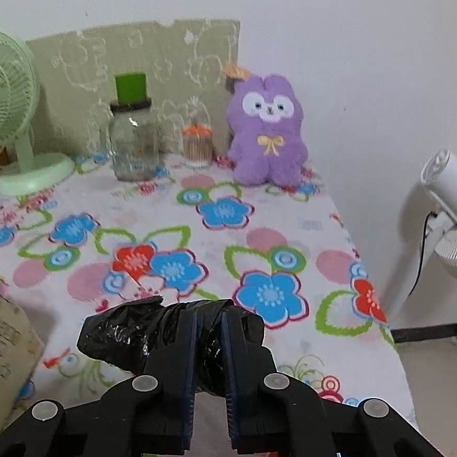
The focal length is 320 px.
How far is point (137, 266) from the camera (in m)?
0.368
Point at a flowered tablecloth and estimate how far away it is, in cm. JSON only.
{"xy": [262, 242], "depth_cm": 40.6}
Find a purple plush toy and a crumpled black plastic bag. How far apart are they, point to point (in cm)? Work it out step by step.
Purple plush toy: at (266, 132), depth ≈ 50.4 cm
Crumpled black plastic bag: at (132, 337), depth ≈ 14.2 cm
Gap in the image plane ≈ 25.9 cm
Depth gap = 50.4 - 14.2 = 36.2 cm
Distance = √(gap in the image plane² + depth gap²) = √(25.9² + 36.2²) = 44.5 cm
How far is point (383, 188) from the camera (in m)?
0.680
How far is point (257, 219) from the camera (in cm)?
45.0
